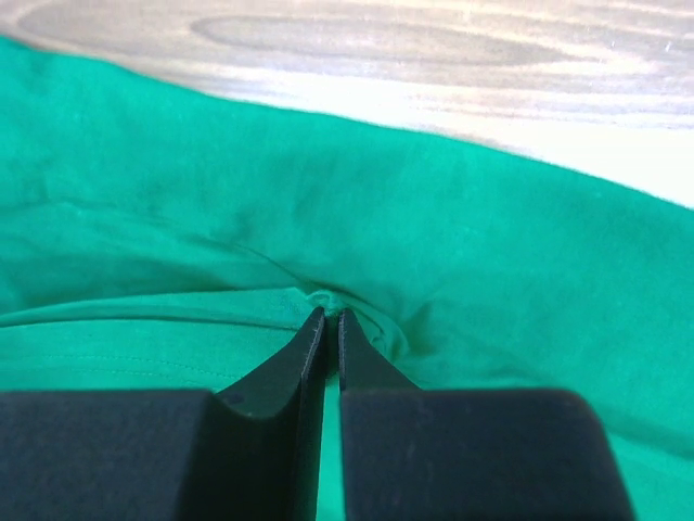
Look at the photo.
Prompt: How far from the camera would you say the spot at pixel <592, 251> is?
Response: I'd estimate 15.8 centimetres.

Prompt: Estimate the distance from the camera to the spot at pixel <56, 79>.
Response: It's 17.7 centimetres away.

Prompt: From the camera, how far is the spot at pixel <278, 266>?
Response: Looks like 17.9 centimetres.

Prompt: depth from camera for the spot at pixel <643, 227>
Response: I'd say 15.2 centimetres.

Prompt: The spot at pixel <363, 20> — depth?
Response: Around 17.1 centimetres.

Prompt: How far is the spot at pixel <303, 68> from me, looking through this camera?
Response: Estimated at 18.0 centimetres.

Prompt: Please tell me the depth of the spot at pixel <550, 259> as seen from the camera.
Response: The camera is 16.1 centimetres from the spot at pixel <550, 259>.

